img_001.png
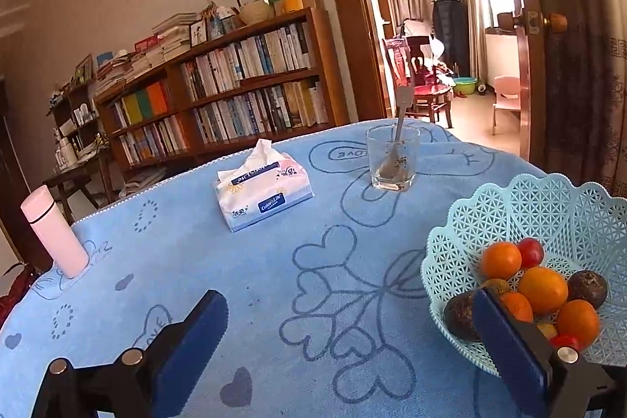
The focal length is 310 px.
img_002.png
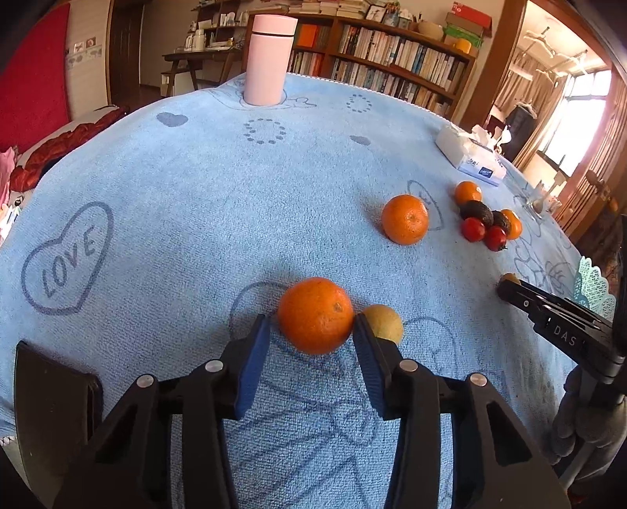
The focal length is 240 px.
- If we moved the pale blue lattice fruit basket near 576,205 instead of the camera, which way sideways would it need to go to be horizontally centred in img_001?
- Left.
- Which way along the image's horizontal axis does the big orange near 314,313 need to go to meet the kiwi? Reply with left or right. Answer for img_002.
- Right.
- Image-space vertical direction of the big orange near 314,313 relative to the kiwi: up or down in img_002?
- Down.
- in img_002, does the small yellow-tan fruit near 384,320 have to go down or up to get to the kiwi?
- Up.
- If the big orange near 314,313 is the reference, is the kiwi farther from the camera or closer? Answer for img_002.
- Farther.
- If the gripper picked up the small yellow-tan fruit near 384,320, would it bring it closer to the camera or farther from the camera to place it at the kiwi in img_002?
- Farther.
